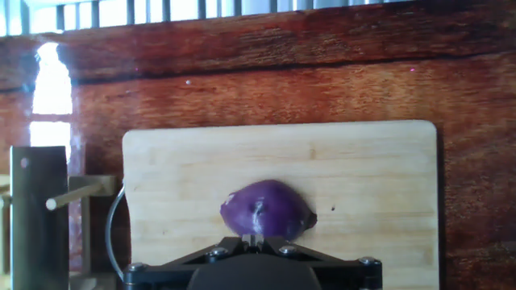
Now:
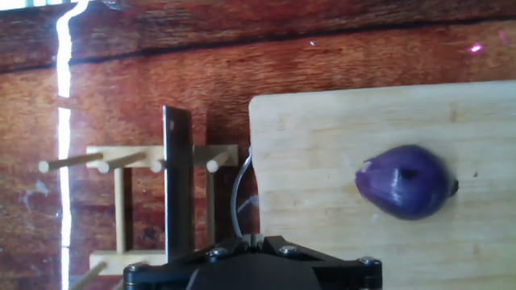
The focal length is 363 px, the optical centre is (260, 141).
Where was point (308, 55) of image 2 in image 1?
[184, 92]
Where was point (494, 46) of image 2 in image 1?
[358, 88]
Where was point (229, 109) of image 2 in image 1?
[107, 142]
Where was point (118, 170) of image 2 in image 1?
out of view
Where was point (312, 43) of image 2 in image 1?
[188, 81]
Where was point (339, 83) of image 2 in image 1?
[213, 119]
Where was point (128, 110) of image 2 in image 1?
[12, 141]
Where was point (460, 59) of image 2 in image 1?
[326, 99]
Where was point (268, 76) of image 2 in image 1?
[146, 111]
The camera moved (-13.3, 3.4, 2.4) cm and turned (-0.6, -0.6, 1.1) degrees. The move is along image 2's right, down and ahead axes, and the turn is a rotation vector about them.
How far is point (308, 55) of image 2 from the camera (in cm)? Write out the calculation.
Same point in image 1: (184, 92)
Lens distortion: small
With the camera's turn undone = (184, 92) rotated by (0.6, 0.6, -1.1) degrees = (187, 90)
Disparity in x = 187 - 308 = -121 px
Pixels from centre = 187 - 260 = -73 px
Depth = (focal length · move right - pixels from centre · move ahead) / disparity = (363 · (-13.3) - (-73) · 2.4) / (-121) = (-4827.9 - (-175.2)) / (-121) = -4652.7 / (-121) = 38.5 cm
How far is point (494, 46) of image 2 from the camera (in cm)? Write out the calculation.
Same point in image 1: (358, 88)
Lens distortion: small
With the camera's turn undone = (358, 88) rotated by (0.6, 0.6, -1.1) degrees = (361, 82)
Disparity in x = 361 - 494 = -133 px
Pixels from centre = 361 - 260 = 101 px
Depth = (focal length · move right - pixels from centre · move ahead) / disparity = (363 · (-13.3) - 101 · 2.4) / (-133) = (-4827.9 - 242.4) / (-133) = -5070.3 / (-133) = 38.1 cm
